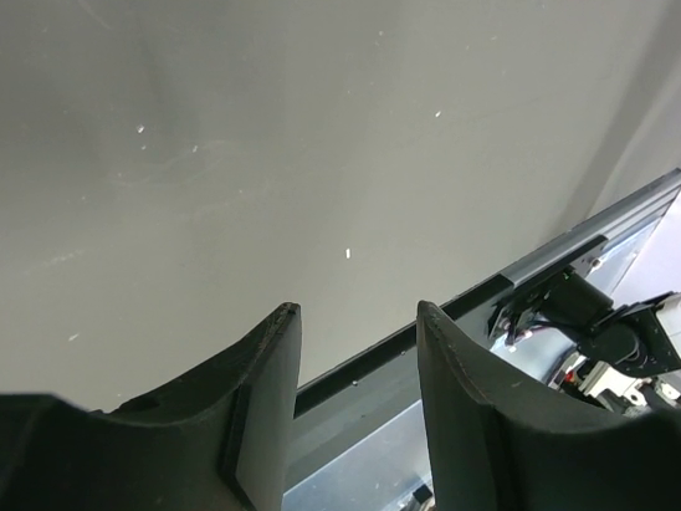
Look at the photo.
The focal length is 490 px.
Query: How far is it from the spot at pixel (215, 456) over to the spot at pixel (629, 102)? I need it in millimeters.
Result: 439 millimeters
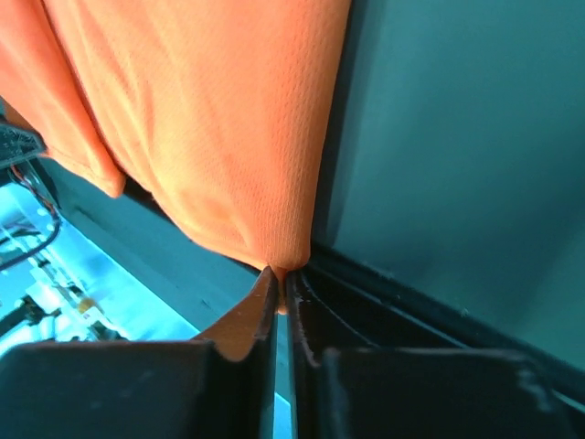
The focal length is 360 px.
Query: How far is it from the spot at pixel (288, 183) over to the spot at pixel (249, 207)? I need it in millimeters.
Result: 24 millimeters
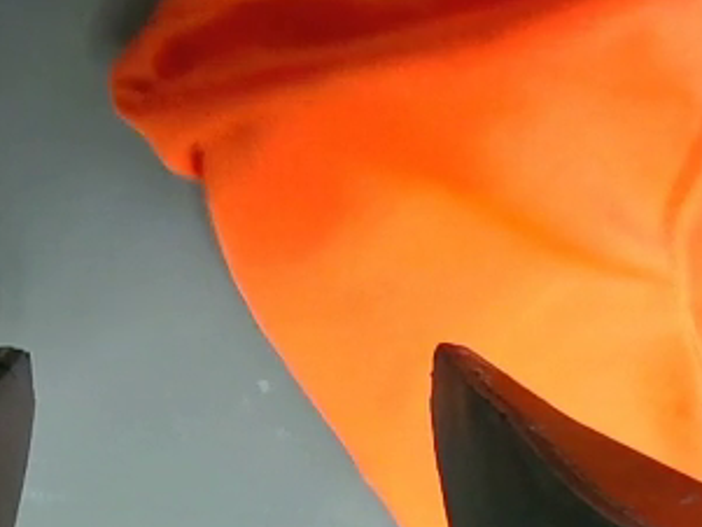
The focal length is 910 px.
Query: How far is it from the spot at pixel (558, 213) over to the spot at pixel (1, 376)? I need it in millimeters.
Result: 123 millimeters
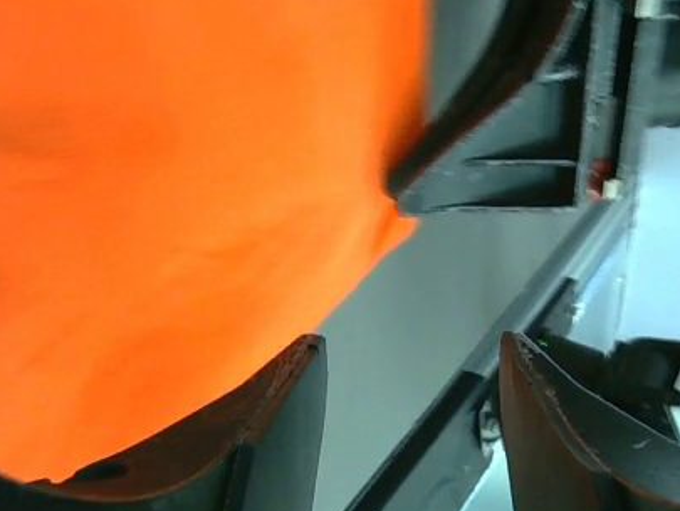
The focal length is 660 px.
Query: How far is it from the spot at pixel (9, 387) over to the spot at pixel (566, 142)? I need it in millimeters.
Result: 226 millimeters
